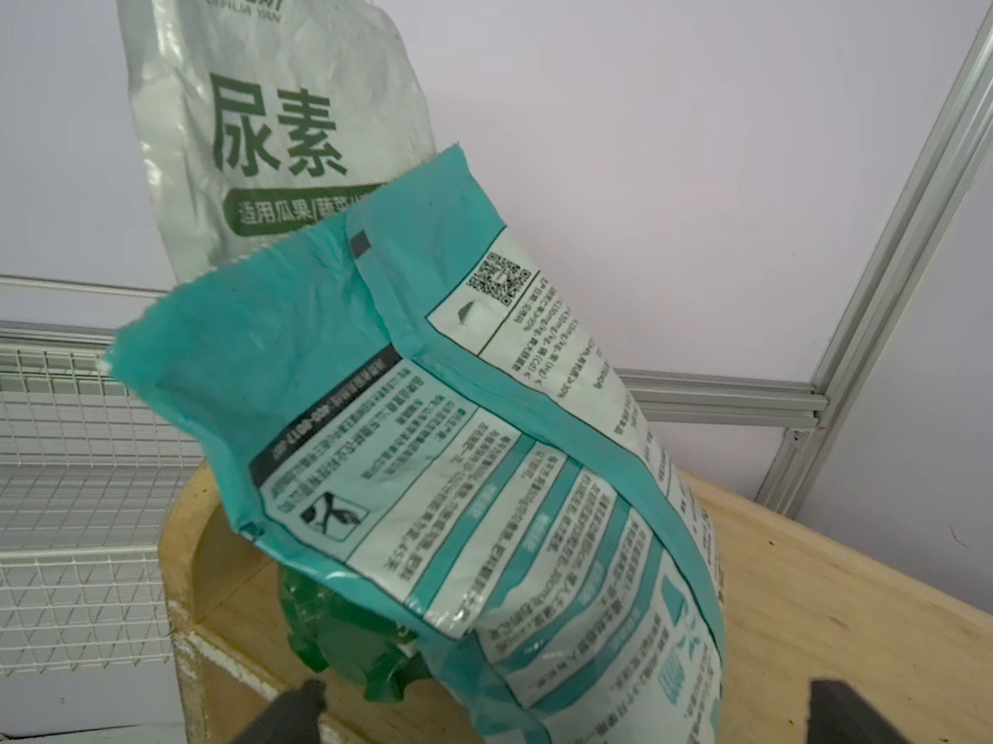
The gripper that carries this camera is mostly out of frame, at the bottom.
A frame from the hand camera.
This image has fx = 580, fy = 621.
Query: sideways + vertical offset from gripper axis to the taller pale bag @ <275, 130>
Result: Left by 7.8 centimeters, up by 7.5 centimeters
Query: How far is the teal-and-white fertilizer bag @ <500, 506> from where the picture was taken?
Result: Roughly 13.9 centimeters
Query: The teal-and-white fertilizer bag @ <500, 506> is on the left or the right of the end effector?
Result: Left
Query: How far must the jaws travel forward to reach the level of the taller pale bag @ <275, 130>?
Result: Roughly 10.7 centimeters
